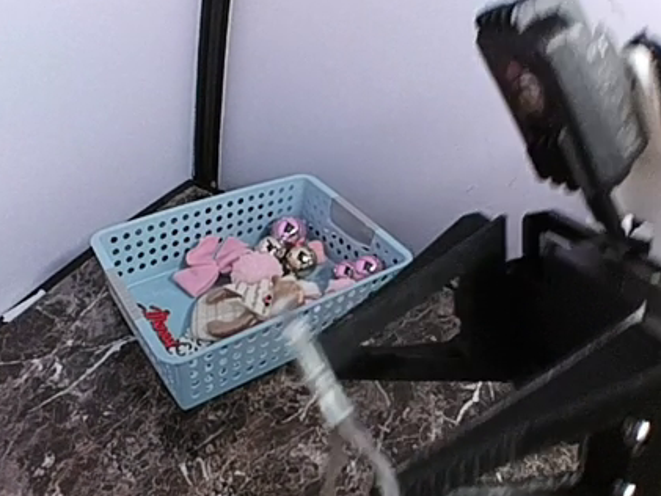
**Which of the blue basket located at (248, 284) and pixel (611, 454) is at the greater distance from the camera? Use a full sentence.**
Comparing how far the blue basket located at (248, 284) and pixel (611, 454) are from the camera, the farther is the blue basket located at (248, 284).

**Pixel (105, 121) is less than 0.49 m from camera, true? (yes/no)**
no

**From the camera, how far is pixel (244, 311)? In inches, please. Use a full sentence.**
The estimated depth of pixel (244, 311) from the camera is 22.0 in.

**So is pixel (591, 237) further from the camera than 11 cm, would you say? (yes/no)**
yes

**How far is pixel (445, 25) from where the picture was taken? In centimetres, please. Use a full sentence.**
In camera coordinates, pixel (445, 25) has a depth of 59.9 cm.

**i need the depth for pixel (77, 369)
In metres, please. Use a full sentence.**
In this image, the depth of pixel (77, 369) is roughly 0.501 m.

